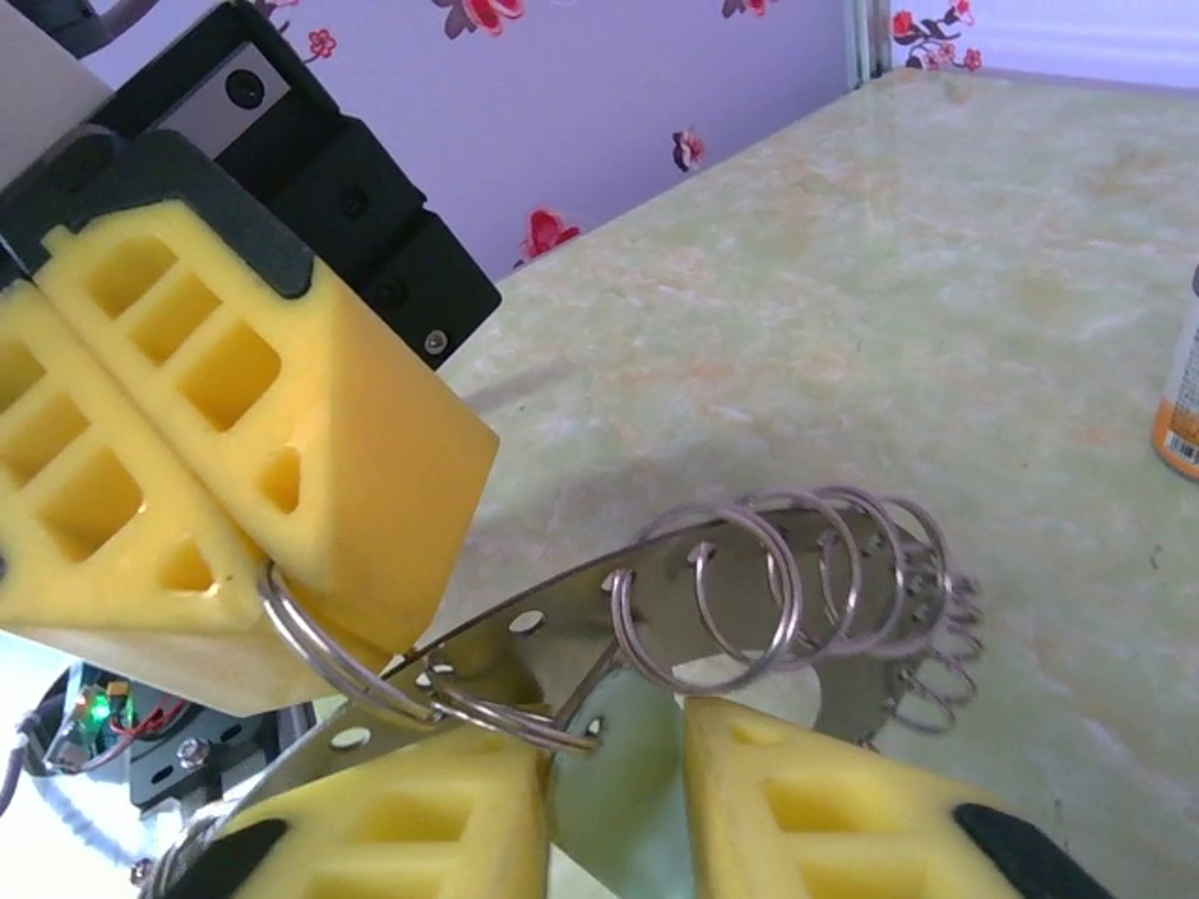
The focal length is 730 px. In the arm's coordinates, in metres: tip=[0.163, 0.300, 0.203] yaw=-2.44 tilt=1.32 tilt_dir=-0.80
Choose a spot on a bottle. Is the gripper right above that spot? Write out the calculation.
Bottle: at (1168, 439)
Going straight down, the gripper lands at: (618, 736)
Error right in the image ≈ 0.196 m
Error up in the image ≈ 0.188 m
Image right, in the arm's axes = (cos(yaw), sin(yaw)) = (cos(-2.44), sin(-2.44)) = (-0.764, -0.645)
Image up, in the arm's axes = (-sin(yaw), cos(yaw)) = (0.645, -0.764)
Move = error right · image right + error up · image up = 0.196 · (-0.764, -0.645) + 0.188 · (0.645, -0.764) = (-0.028, -0.270) m
Goal = tip + move = (0.163, 0.300) + (-0.028, -0.270) = (0.135, 0.030) m
Length of the move = √((-0.028)² + (-0.270)²) = 0.271 m
Lined up (within 0.02 m)? 0.271 ≥ 0.02, so no
